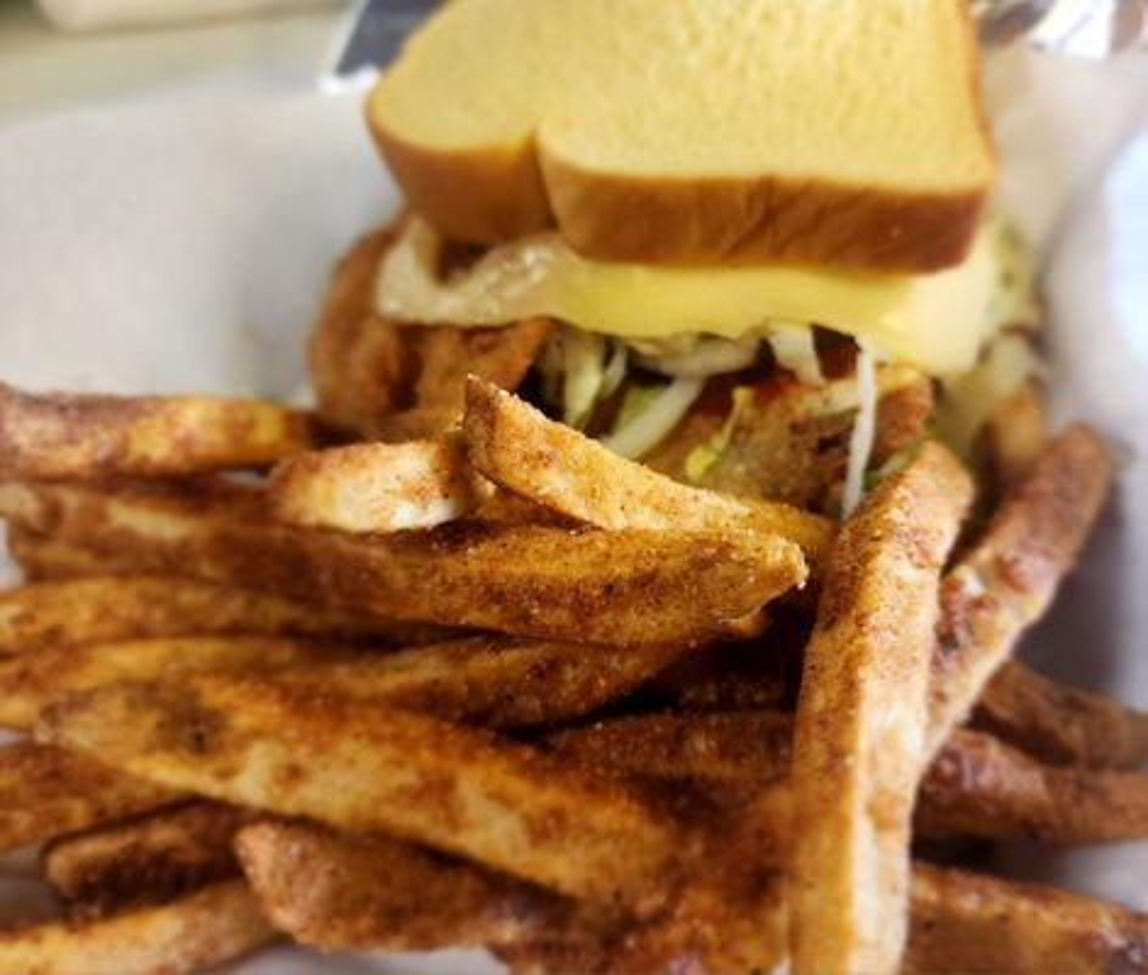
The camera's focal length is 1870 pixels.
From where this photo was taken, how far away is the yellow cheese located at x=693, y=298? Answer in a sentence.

From the viewpoint of this photo, the yellow cheese located at x=693, y=298 is 31.7 centimetres away.

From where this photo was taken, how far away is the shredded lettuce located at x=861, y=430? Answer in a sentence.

From the viewpoint of this photo, the shredded lettuce located at x=861, y=430 is 30.4 centimetres away.

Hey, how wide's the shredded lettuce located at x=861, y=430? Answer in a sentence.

The shredded lettuce located at x=861, y=430 measures 0.4 centimetres across.

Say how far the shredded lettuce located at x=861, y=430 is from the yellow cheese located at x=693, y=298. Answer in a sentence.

The real-world distance between the shredded lettuce located at x=861, y=430 and the yellow cheese located at x=693, y=298 is approximately 3.7 centimetres.

